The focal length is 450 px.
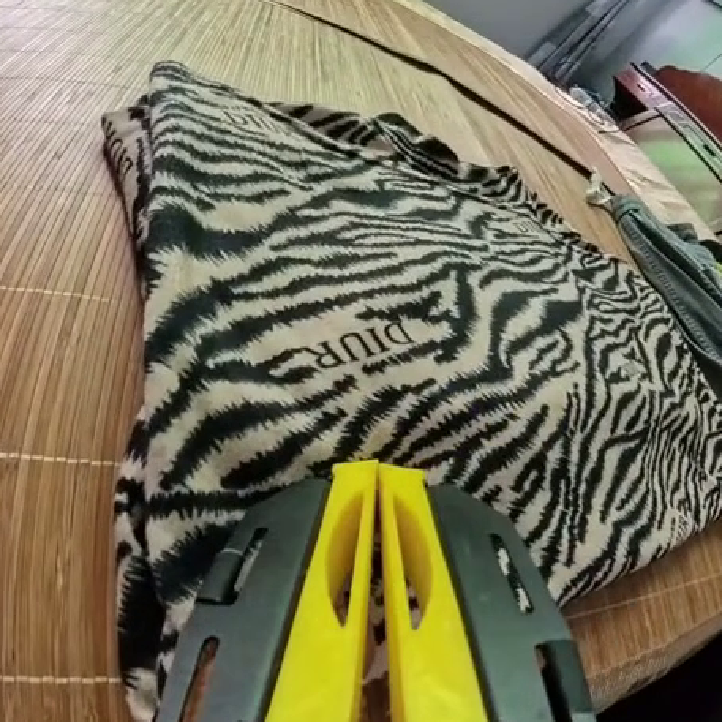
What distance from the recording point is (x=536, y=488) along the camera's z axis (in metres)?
0.224

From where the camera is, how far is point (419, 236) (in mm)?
320

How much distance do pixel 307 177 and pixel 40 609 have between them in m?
0.279

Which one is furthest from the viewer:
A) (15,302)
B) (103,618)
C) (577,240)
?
(577,240)

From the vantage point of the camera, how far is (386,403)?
20.2 cm

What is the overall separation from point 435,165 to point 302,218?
22.3cm

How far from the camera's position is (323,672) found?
0.060 meters

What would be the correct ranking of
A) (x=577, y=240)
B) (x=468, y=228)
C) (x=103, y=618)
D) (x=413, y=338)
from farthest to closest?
(x=577, y=240), (x=468, y=228), (x=413, y=338), (x=103, y=618)

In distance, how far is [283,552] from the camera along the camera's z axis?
0.086m

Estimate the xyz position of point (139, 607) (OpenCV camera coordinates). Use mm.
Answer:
(-70, 72, 114)

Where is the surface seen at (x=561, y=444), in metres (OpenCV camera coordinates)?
(0.121, 0.046, 0.250)

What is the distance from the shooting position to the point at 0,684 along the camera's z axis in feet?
0.283

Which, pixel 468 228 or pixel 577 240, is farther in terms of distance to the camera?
pixel 577 240

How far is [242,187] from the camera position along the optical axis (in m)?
0.239

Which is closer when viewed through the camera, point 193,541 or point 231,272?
point 193,541

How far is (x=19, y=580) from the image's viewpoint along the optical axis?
4.28 inches

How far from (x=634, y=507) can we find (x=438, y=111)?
21.57 inches

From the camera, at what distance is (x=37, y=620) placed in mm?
104

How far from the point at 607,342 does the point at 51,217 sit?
0.421 metres

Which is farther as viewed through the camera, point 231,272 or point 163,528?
point 231,272

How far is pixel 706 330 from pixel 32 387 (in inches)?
31.60

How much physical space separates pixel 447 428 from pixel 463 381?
34 millimetres

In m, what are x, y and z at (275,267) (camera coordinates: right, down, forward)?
(-0.042, -0.047, 0.223)
